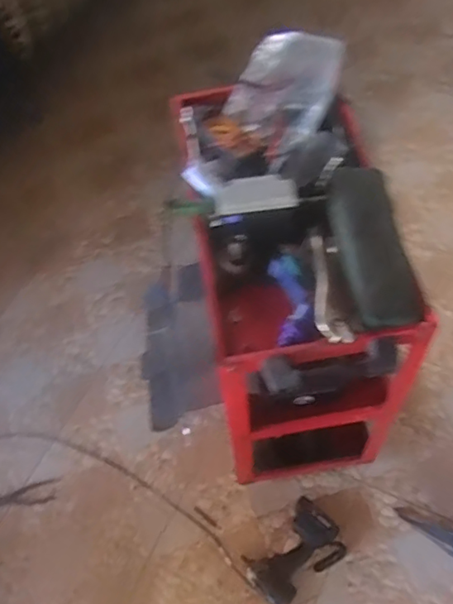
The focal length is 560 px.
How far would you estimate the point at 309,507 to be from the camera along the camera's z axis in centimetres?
130.1

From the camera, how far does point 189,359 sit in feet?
3.75

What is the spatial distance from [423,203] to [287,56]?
0.96 metres

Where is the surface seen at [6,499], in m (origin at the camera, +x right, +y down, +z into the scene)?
(-0.580, 0.518, 1.434)

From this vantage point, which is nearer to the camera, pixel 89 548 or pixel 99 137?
pixel 89 548

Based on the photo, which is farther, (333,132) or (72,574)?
(72,574)

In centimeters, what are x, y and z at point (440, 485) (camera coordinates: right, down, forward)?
(53.7, 46.0, 137.4)

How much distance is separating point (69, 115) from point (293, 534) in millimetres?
1787

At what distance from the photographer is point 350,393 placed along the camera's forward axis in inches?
42.85

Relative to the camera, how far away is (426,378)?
1.53 m

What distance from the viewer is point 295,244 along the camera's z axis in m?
0.95

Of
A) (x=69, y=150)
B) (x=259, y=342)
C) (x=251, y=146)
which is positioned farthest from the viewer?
(x=69, y=150)

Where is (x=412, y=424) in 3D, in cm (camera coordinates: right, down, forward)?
(49.4, 32.6, 146.1)

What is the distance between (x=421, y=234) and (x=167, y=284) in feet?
3.21

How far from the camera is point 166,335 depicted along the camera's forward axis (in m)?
1.18

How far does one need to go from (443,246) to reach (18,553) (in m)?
1.53

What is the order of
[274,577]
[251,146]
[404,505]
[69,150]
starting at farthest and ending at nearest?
[69,150] → [404,505] → [274,577] → [251,146]

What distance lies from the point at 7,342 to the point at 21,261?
36.3 cm

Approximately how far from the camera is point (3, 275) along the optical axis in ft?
6.27

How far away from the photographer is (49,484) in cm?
144.8

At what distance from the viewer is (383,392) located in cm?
108.5

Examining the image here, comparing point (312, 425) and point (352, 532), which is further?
point (352, 532)

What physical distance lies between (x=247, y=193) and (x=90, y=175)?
1586mm
